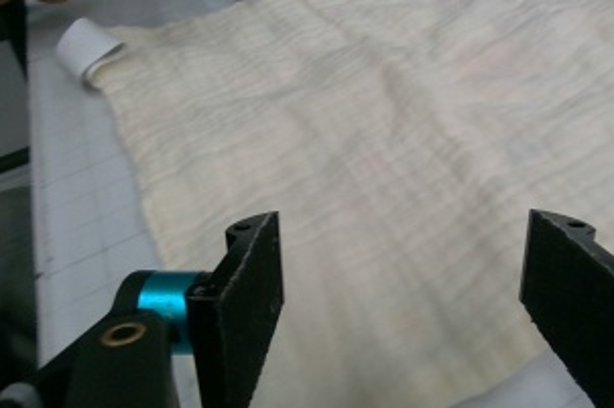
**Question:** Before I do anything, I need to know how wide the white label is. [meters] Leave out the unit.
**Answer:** 0.033

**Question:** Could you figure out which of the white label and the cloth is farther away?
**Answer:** white label

